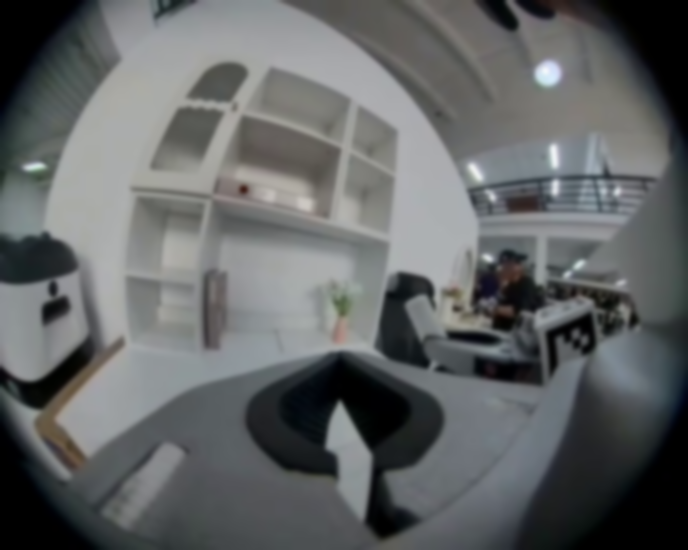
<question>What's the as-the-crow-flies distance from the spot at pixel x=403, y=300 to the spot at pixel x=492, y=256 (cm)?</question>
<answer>462.6</answer>
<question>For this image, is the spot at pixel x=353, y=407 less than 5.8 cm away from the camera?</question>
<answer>no</answer>
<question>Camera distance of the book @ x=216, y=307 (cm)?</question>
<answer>46.3</answer>
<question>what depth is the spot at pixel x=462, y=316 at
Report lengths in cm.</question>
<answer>149.3</answer>
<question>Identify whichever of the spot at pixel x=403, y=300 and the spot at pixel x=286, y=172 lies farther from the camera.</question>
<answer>spot at pixel x=403, y=300</answer>
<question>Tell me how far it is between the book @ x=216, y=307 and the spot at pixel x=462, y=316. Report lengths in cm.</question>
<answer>205.2</answer>
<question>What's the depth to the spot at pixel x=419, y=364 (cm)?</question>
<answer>98.0</answer>
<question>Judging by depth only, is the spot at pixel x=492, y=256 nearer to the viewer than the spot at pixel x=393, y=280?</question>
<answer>no</answer>
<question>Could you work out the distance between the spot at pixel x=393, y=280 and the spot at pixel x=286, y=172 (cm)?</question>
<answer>91.1</answer>
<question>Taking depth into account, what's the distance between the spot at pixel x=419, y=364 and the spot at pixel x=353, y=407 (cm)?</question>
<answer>118.4</answer>
